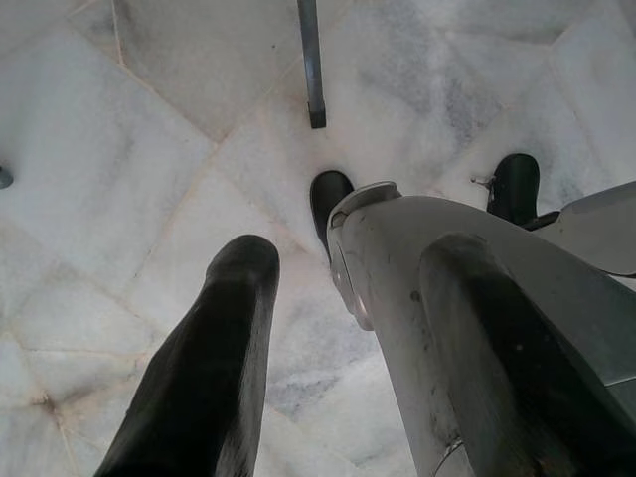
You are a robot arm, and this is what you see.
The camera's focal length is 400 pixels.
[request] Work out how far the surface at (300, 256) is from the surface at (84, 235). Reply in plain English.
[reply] The distance separating the surface at (300, 256) and the surface at (84, 235) is roughly 32.4 centimeters.
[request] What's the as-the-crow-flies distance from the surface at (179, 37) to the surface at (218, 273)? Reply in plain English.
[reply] In the real scene, the surface at (179, 37) and the surface at (218, 273) are separated by 56.9 centimeters, point to point.
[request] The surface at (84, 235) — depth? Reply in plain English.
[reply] The scene depth at the surface at (84, 235) is 59.6 centimeters.
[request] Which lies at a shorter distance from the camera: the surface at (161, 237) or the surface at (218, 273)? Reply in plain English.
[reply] Of the surface at (161, 237) and the surface at (218, 273), the one in front from the camera's view is the surface at (218, 273).
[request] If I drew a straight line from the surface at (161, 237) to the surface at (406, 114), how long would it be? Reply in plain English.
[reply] The direct distance between the surface at (161, 237) and the surface at (406, 114) works out to 40.5 centimeters.
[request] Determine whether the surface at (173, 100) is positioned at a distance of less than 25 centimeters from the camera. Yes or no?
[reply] No
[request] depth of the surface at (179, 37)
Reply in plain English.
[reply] The camera is separated from the surface at (179, 37) by 54.3 centimeters.
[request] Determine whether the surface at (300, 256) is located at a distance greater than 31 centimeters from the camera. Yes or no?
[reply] Yes
